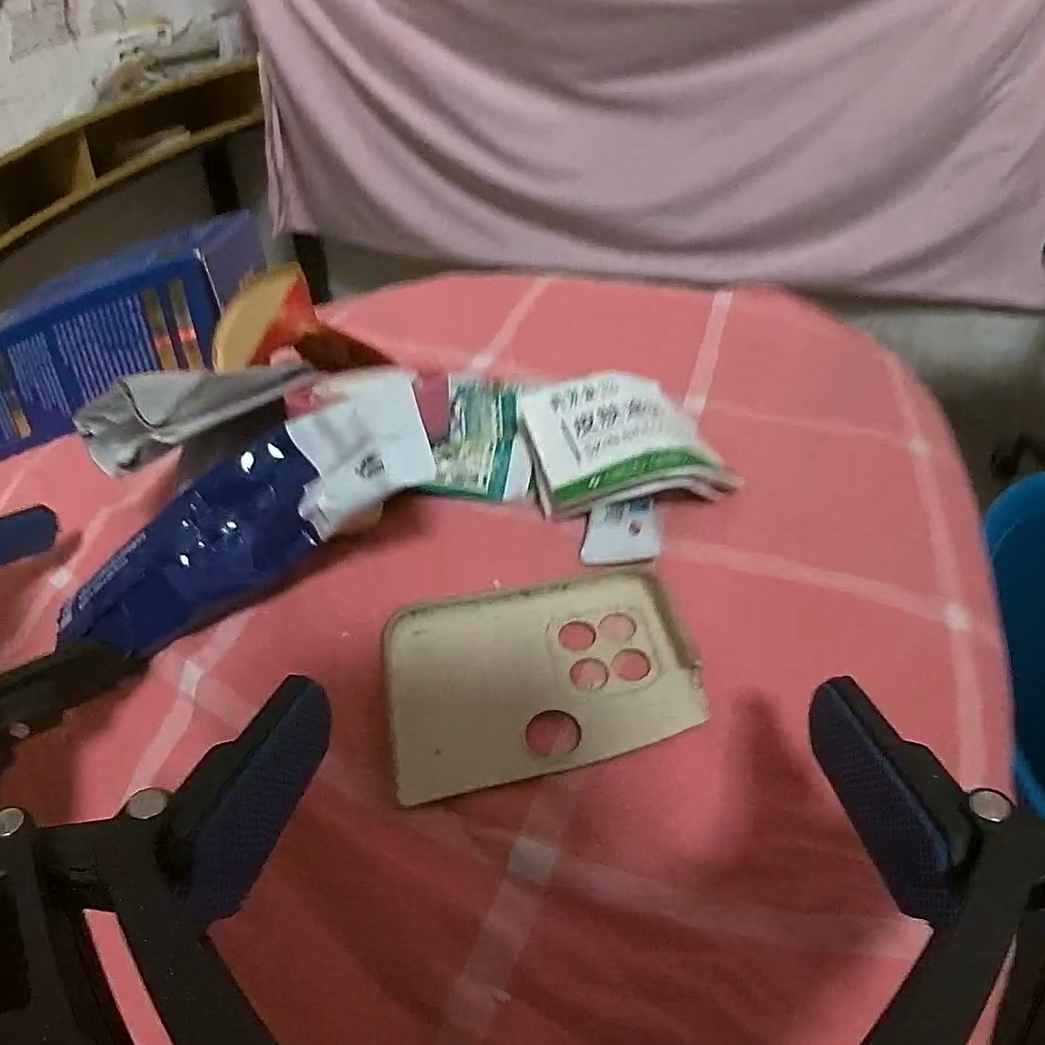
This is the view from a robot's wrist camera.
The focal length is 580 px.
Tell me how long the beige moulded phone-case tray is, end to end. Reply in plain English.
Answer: close to 7.5 cm
